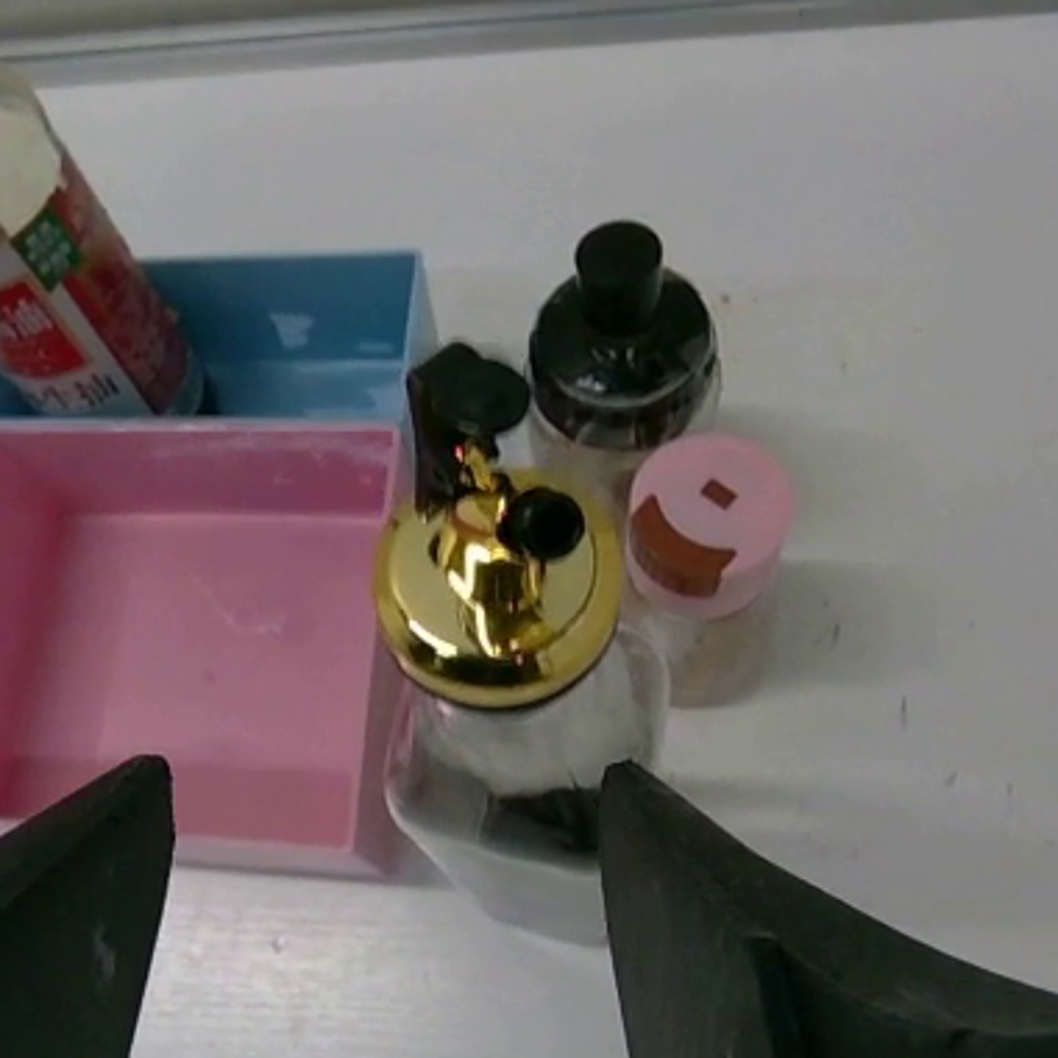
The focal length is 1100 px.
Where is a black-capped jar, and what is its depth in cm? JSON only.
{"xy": [625, 349], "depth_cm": 32.8}
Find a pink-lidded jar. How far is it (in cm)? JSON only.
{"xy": [711, 502], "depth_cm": 31.5}
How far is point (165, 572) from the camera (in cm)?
45.2
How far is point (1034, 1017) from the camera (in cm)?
6.3
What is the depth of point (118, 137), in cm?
54.2
